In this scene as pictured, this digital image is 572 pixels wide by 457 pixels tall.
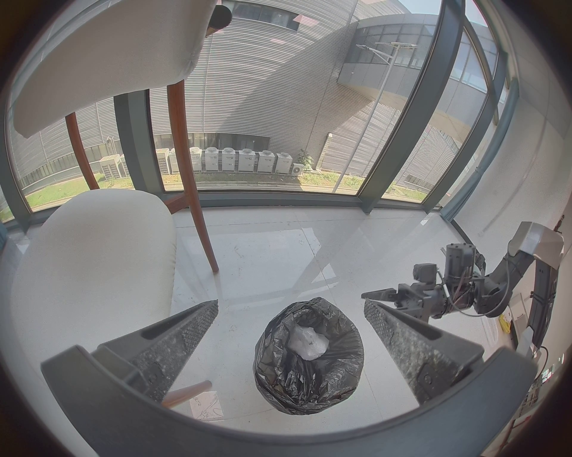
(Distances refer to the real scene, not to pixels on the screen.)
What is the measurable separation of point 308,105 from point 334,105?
147 millimetres

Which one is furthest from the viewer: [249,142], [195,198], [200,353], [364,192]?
[364,192]

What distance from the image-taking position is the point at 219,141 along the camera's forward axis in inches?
26.00

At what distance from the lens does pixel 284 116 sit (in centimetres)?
66.0

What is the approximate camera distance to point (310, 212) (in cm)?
101.2

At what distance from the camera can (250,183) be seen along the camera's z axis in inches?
35.03

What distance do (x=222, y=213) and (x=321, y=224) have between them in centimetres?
58.9

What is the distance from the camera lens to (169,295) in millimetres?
154

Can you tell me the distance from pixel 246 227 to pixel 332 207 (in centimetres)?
66.6

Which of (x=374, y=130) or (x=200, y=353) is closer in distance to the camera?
(x=200, y=353)

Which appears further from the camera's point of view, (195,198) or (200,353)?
(200,353)

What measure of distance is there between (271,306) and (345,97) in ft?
3.518

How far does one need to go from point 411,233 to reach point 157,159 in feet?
6.524

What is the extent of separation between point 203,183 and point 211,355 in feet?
2.670

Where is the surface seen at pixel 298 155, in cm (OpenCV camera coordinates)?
(7.4, -42.9, 84.6)

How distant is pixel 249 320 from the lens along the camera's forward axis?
505 mm

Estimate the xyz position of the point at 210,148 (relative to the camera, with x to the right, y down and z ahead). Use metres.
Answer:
(-0.372, -0.401, 0.670)

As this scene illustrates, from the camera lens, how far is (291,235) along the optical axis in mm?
839

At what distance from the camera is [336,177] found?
105.2 centimetres

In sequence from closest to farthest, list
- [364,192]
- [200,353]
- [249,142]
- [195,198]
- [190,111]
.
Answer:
1. [195,198]
2. [200,353]
3. [190,111]
4. [249,142]
5. [364,192]

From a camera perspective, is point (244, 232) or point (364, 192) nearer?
point (244, 232)

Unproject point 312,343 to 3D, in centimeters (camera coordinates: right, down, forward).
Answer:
(6.9, 28.8, 33.3)

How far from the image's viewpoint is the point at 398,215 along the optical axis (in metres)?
1.391
